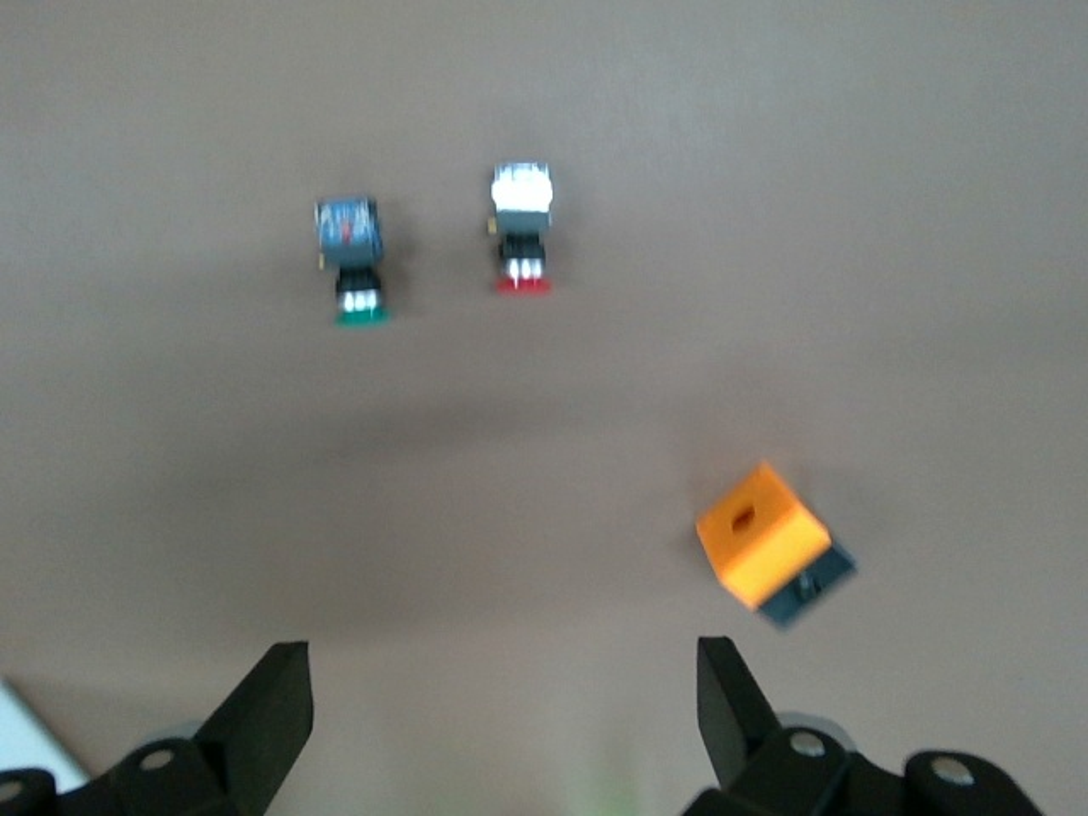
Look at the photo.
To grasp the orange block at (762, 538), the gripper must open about 9.5 centimeters.
